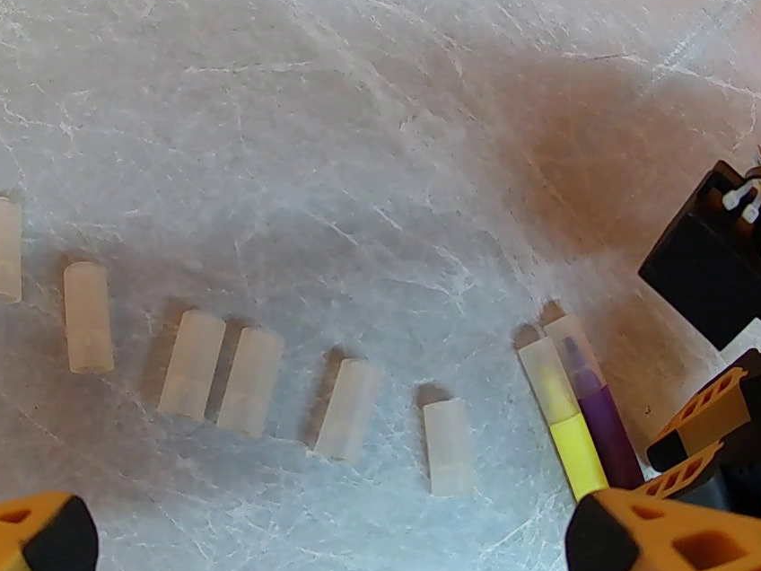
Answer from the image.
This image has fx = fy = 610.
1. Determine if the end effector, advanced 21 centimetres along its pointing direction, would still be short of the yellow pen @ (540, 356).
[1] No [2] Yes
[1] No
2. For alignment with the purple pen @ (620, 465), what lateral step should the arm take?
[1] 13.7 centimetres left [2] 13.7 centimetres right
[2] 13.7 centimetres right
3. From the wrist camera, does the yellow pen @ (540, 356) show up left or right of the gripper?
[1] right [2] left
[1] right
4. How far should the end effector advance along its axis to be level with the purple pen @ (620, 465)?
[1] 7.9 centimetres [2] 4.8 centimetres
[1] 7.9 centimetres
